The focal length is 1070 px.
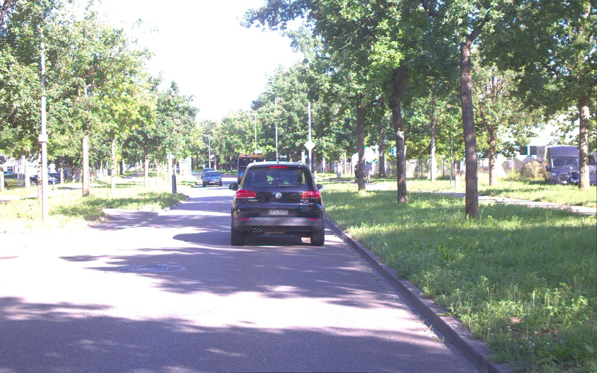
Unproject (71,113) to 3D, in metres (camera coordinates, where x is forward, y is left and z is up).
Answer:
(36.65, 7.76, 2.35)

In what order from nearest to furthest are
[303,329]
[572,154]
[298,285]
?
[303,329]
[298,285]
[572,154]

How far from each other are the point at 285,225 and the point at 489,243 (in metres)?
4.59

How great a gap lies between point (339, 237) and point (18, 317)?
13257 millimetres

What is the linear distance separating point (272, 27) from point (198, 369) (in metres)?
26.0

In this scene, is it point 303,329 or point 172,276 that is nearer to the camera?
point 303,329

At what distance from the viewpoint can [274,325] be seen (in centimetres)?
1059

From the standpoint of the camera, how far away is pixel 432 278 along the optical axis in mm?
12389

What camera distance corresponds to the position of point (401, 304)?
39.9 ft

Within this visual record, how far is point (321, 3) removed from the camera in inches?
1313

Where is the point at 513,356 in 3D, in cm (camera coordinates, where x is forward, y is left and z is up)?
(790, -161, -128)

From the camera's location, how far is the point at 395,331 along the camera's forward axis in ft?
33.4

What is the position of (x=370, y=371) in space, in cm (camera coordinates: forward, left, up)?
(815, -57, -144)

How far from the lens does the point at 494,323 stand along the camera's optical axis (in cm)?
943

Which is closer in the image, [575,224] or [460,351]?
[460,351]

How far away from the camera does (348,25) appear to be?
35972mm

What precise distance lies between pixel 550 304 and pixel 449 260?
4.66 metres

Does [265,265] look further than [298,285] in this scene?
Yes

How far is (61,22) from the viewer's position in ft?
91.4

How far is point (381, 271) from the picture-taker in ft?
52.7

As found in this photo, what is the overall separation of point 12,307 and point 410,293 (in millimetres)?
4700

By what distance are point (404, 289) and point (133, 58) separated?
36.9 meters

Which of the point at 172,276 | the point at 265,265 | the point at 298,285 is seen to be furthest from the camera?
the point at 265,265
